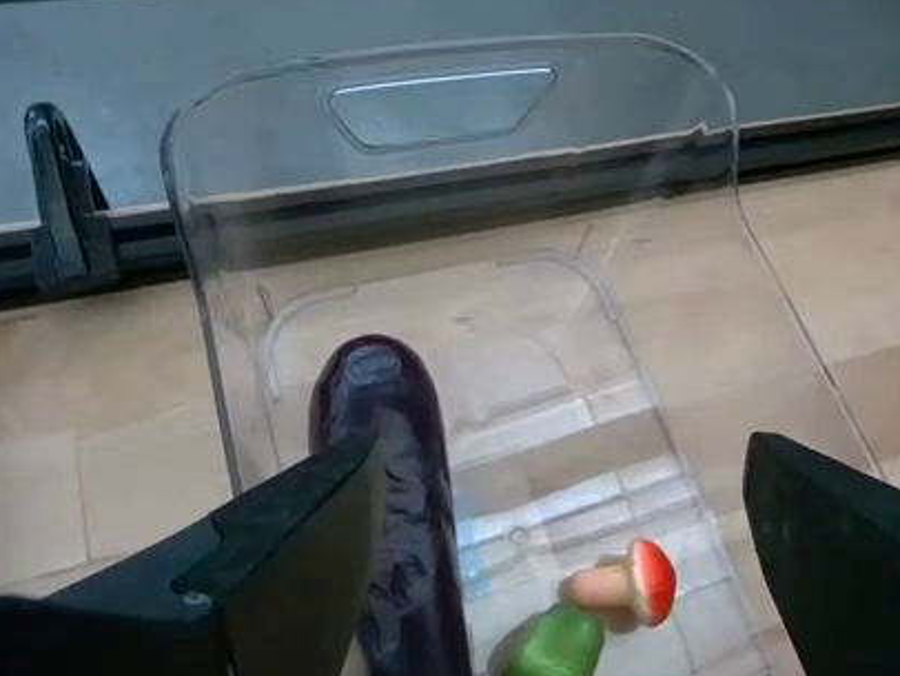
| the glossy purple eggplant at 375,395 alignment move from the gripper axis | left by 5 cm and down by 4 cm |
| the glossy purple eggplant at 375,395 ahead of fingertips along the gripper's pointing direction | 12 cm |
